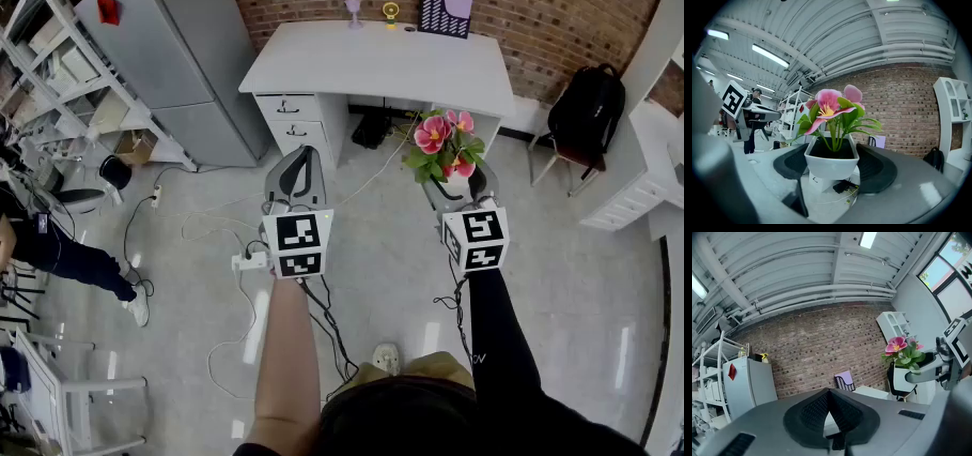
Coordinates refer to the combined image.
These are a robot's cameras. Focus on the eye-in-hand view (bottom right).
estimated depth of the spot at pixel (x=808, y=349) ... 4 feet
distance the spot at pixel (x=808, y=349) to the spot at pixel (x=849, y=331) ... 3 feet
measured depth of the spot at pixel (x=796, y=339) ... 4 feet
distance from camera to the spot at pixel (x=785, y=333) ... 5 feet
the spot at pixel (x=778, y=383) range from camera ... 4 feet
